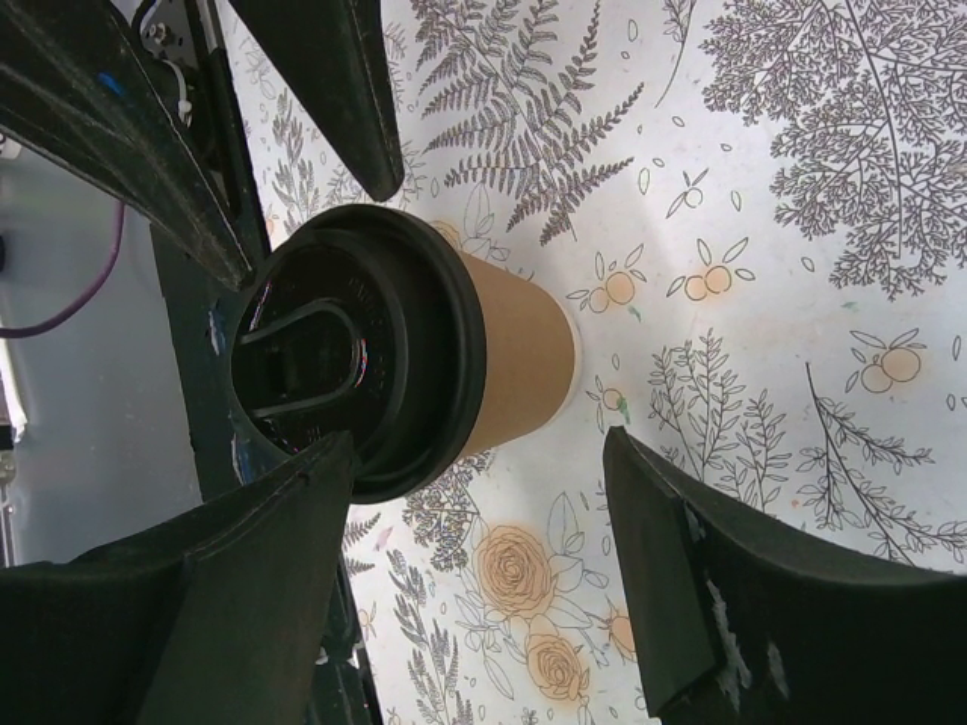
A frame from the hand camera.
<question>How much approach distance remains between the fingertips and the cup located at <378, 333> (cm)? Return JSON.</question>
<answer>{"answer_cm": 2.5}</answer>
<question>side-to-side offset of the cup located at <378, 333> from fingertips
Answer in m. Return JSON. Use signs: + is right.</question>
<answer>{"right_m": -0.026}</answer>
